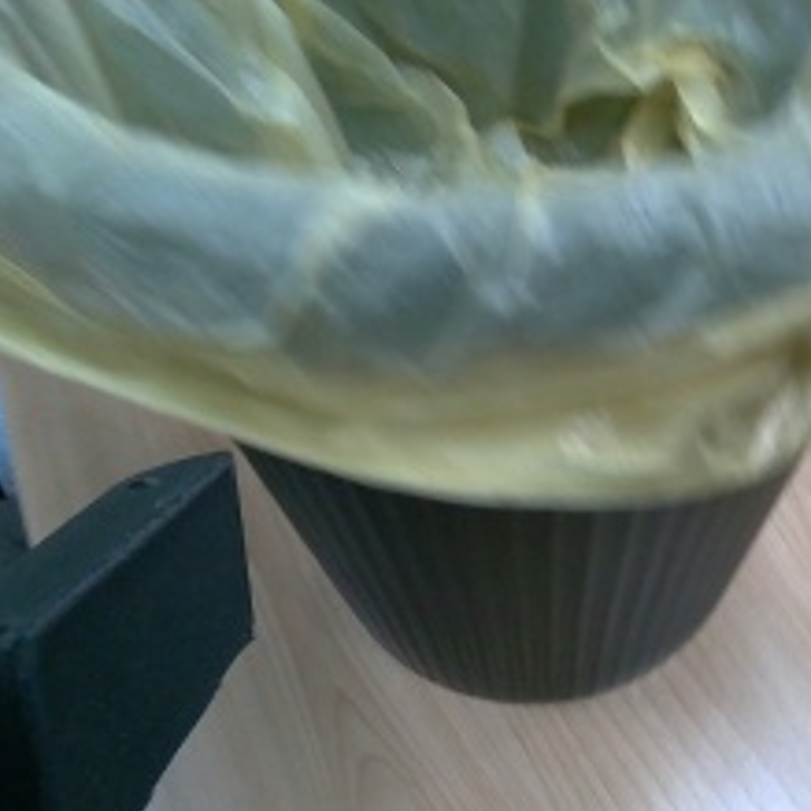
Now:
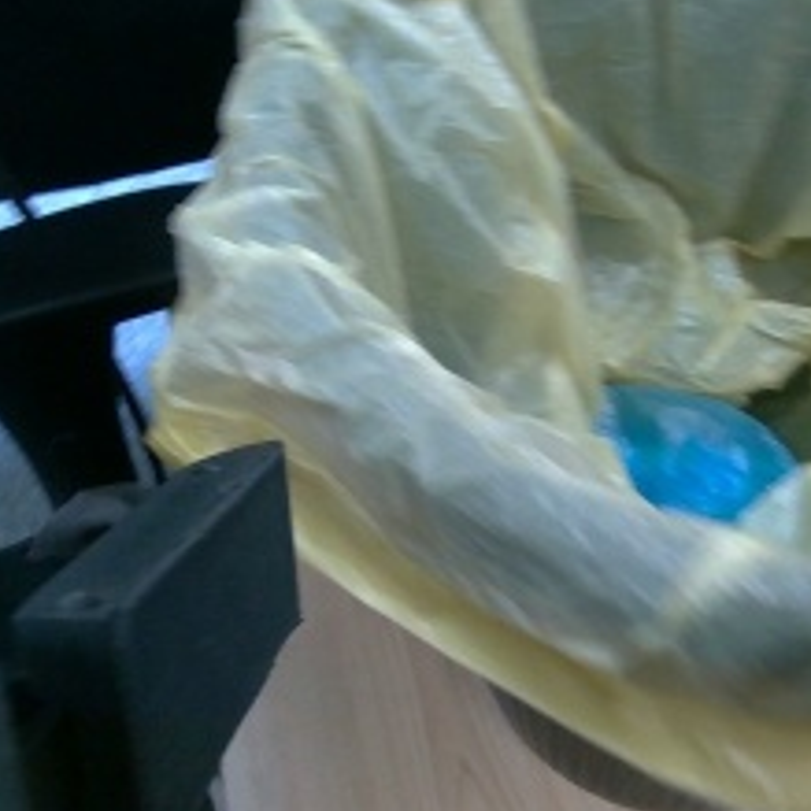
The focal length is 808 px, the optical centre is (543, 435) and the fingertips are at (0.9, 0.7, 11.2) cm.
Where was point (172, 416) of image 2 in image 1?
out of view
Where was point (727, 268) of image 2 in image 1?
[513, 146]
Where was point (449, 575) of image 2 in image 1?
[115, 305]
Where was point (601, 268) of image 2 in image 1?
[388, 161]
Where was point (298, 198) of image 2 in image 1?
out of view
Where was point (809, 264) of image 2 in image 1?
[595, 135]
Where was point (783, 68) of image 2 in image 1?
out of view
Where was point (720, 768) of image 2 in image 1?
[434, 465]
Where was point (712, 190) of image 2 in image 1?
[483, 68]
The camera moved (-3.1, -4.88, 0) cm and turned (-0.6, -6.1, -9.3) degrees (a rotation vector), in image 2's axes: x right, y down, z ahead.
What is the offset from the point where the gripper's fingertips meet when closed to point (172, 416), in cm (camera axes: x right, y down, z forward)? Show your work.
Same point in image 1: out of view, so can't triangulate
Estimated depth ≈ 14.2 cm
Right of the camera = (x - centre x) × depth / focal length = (172 - 543) × 14.2 / 808 = -6.5 cm
Down from the camera = (y - centre y) × depth / focal length = (416 - 435) × 14.2 / 808 = -0.3 cm
Offset = (right, down, depth) - fingertips = (-6.5, -0.3, 14.2) - (0.9, 0.7, 11.2) = (-7.4, -1.0, 3.0) cm
If I closed now, would that point be between the fingertips? no
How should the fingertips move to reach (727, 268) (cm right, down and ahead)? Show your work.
Same point in image 1: (513, 146)
Lens distortion: small
With the camera's turn undone = (513, 146) rotated by (0.6, 6.1, 9.3) degrees = (647, 141)
Shift in y = 141 - 268 = -127 px
Pixels from centre = 141 - 435 = -294 px
Depth = (focal length × move down - pixels from centre × move ahead) / shift = (808 × (-4.88) - (-294) × 0) / (-127) = (-3943.04 - 0) / (-127) = -3943.04 / (-127) = 31.0 cm
Right of the camera = (x - centre x) × depth / focal length = (727 - 543) × 31.0 / 808 = 7.1 cm
Down from the camera = (y - centre y) × depth / focal length = (268 - 435) × 31.0 / 808 = -6.4 cm
Offset = (right, down, depth) - fingertips = (7.1, -6.4, 31.0) - (0.9, 0.7, 11.2) = (6.2, -7.1, 19.8) cm
If I closed now, would that point be between the fingertips? no
